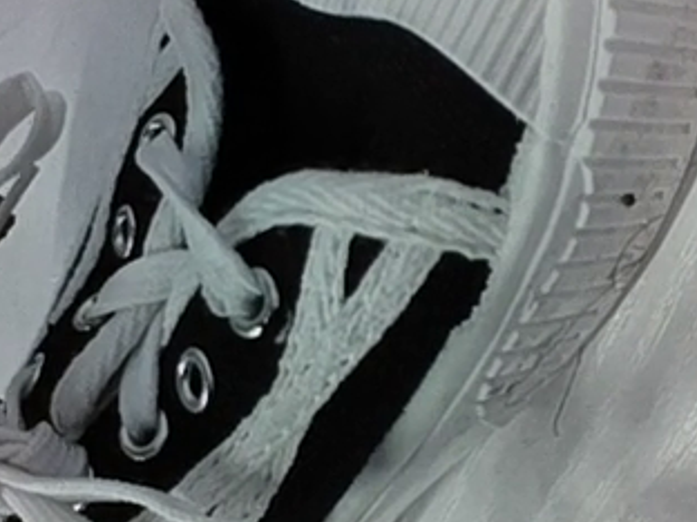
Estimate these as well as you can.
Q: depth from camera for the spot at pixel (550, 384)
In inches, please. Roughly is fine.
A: 5in
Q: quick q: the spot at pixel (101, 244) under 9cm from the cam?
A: nope
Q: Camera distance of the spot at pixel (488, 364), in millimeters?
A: 94mm
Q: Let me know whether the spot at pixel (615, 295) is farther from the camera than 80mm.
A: yep
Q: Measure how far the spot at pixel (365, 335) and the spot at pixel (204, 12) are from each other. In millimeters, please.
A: 60mm
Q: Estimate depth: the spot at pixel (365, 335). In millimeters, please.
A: 86mm
